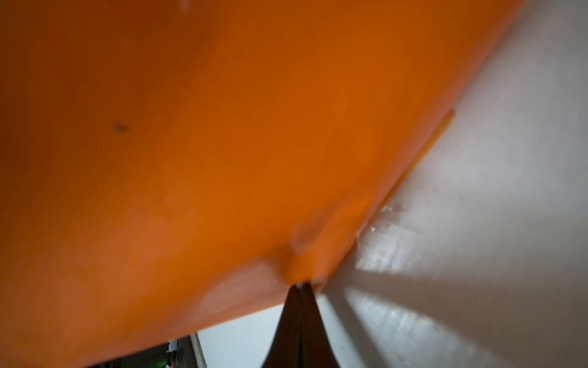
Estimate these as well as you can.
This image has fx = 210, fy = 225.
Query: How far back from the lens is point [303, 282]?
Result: 4.0 inches
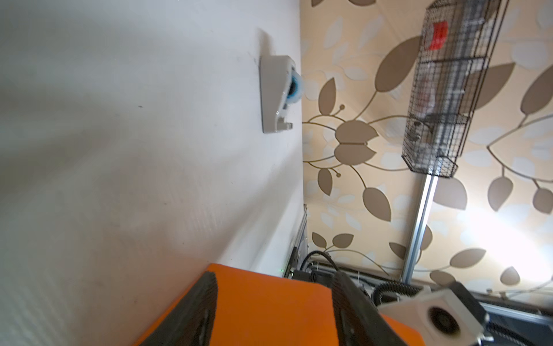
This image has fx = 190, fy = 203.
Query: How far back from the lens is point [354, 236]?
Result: 31.9 inches
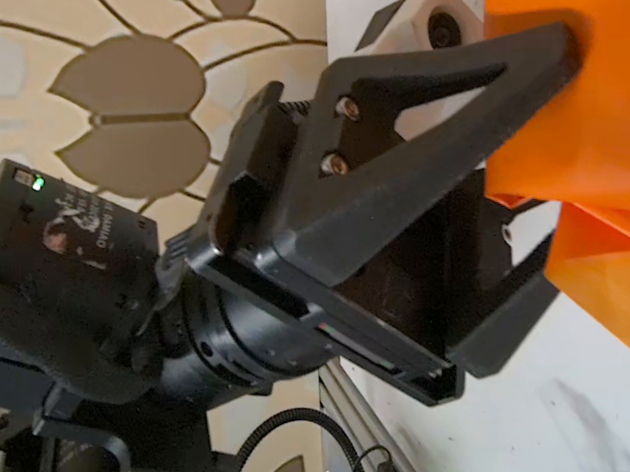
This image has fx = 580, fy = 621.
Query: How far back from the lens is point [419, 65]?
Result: 6.0 inches
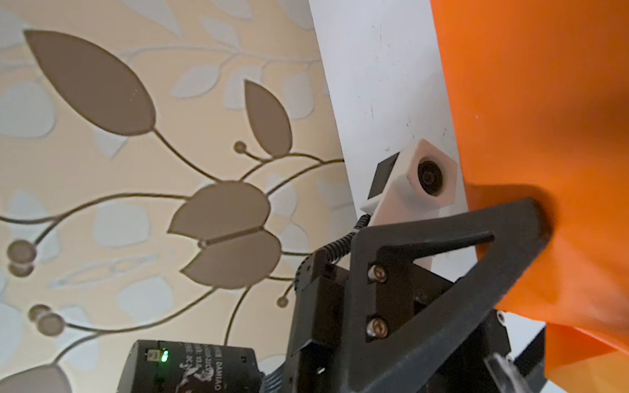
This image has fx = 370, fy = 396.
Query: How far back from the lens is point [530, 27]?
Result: 3.4 inches
